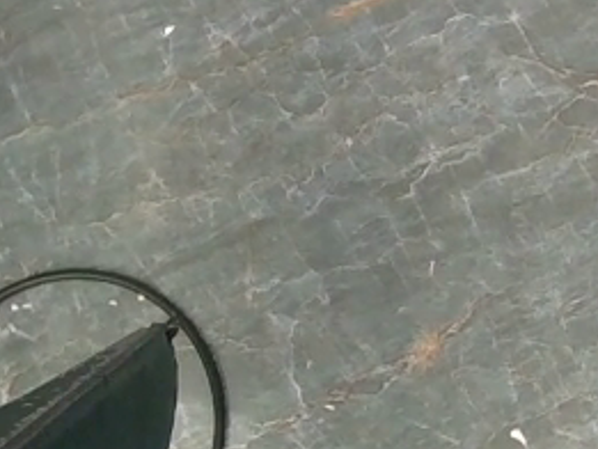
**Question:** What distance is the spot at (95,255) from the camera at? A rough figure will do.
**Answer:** 17 inches.

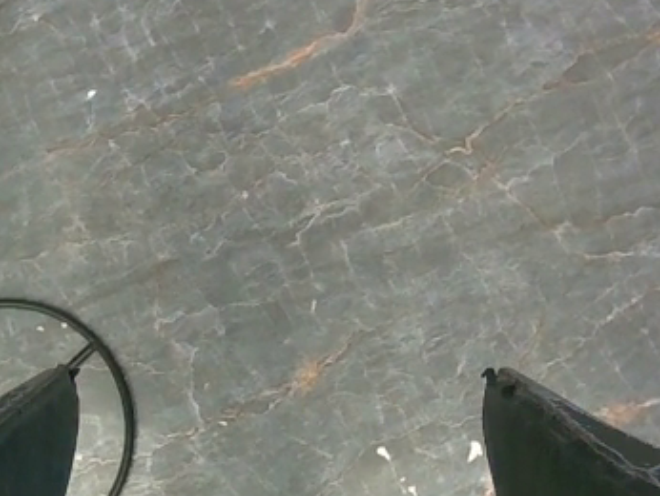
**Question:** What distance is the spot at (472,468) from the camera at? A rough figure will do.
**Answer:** 15 inches.

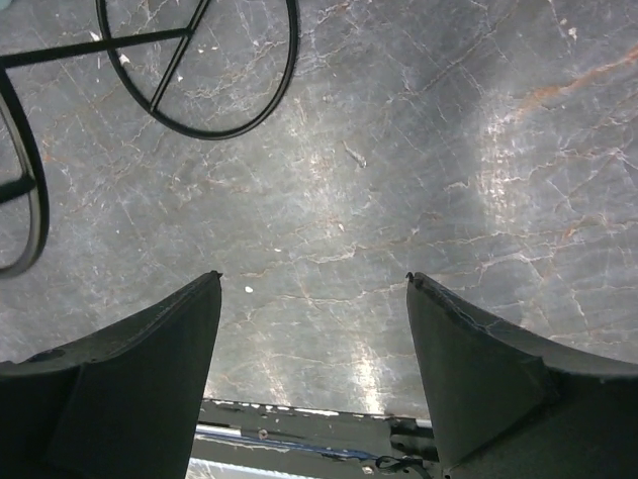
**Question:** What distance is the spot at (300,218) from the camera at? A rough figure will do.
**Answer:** 12 inches.

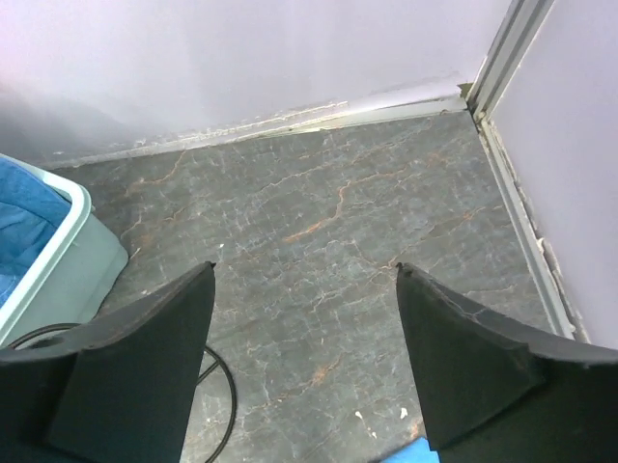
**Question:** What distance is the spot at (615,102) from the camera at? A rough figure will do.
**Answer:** 14 inches.

